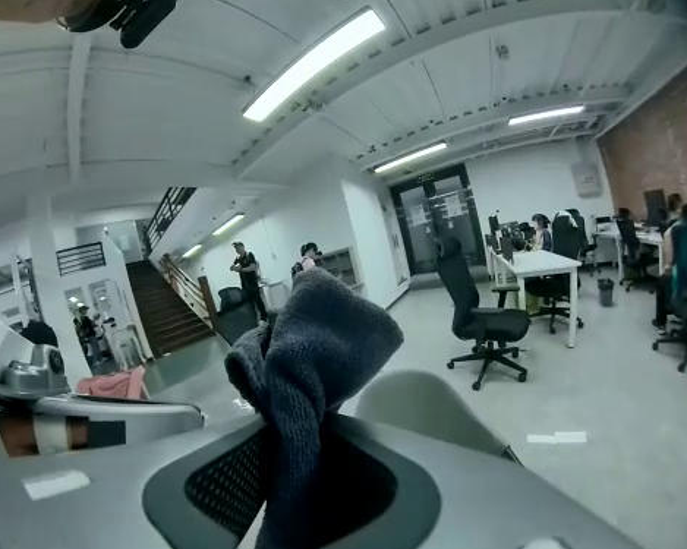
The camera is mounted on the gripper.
(1) How far away from the viewer does the spot at (227, 182) sit?
[A] 9.76 meters
[B] 5.21 meters
[C] 2.78 meters
Solution: C
(2) If you stretched a string from the spot at (465, 384) straight to the spot at (410, 340), how long would it be?
[A] 1.09 meters
[B] 1.97 meters
Solution: A
(3) ok so the spot at (465, 384) and the spot at (454, 357), which one is further away from the camera in this shot
[A] the spot at (465, 384)
[B] the spot at (454, 357)
Solution: B
